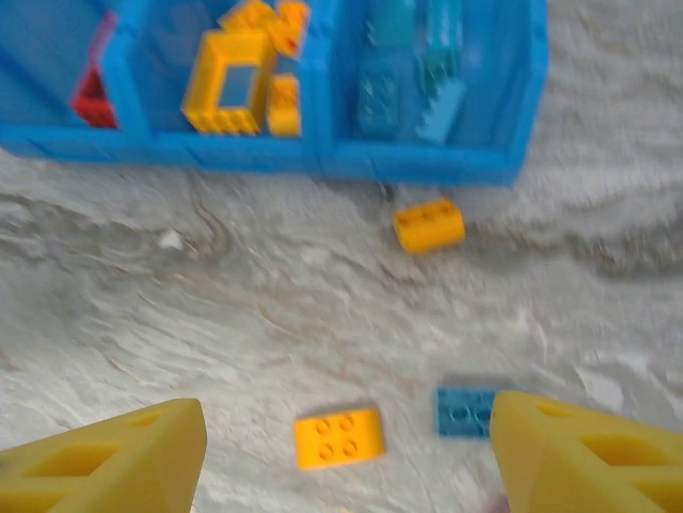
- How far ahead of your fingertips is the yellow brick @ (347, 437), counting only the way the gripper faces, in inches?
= 5.3
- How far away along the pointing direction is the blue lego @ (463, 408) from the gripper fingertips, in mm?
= 138
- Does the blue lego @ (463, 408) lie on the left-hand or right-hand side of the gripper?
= right
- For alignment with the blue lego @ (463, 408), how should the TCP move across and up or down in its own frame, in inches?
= right: 3.2 and down: 5.4
